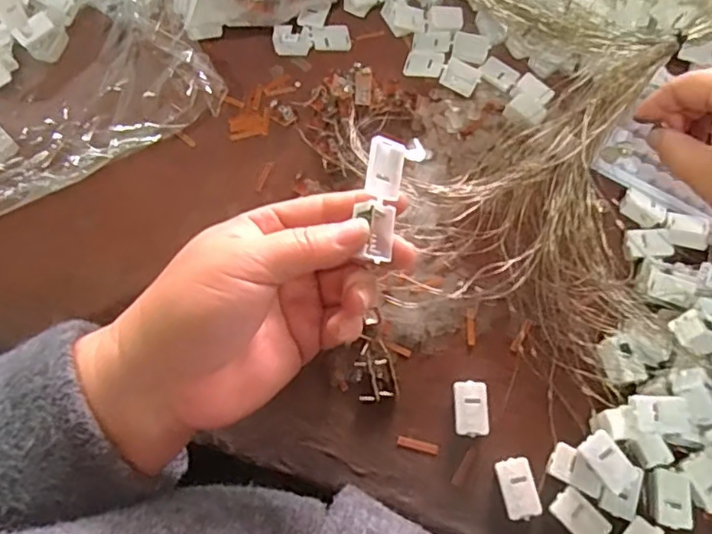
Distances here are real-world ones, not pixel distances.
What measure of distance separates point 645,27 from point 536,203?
7.14 inches

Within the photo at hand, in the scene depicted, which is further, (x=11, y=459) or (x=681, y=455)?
(x=681, y=455)

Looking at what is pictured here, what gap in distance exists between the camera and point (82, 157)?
359mm

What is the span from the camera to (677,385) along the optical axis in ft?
1.043

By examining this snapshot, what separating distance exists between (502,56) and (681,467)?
0.287 metres

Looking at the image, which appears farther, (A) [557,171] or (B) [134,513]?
(A) [557,171]

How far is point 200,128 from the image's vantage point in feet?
1.263

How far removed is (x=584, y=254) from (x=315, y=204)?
171 mm

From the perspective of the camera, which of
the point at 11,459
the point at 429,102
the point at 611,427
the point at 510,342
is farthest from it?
the point at 429,102

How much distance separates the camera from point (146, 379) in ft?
0.769

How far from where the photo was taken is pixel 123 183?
1.220ft

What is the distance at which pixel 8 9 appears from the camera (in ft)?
1.248

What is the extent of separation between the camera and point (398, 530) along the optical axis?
275 mm

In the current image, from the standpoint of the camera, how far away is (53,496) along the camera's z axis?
9.25 inches

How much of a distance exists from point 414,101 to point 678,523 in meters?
0.286

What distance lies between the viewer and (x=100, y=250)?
37.2 cm

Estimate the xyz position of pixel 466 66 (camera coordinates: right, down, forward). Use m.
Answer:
(0.081, -0.146, 0.403)

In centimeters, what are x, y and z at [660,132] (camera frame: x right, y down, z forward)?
(17.9, -8.0, 33.2)

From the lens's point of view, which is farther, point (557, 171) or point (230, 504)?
point (557, 171)

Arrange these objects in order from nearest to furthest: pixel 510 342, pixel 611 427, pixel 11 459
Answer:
pixel 11 459
pixel 611 427
pixel 510 342

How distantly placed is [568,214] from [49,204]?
314mm

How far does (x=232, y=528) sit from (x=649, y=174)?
32.5cm

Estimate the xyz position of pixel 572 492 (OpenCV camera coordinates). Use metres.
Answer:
(0.112, 0.113, 0.320)
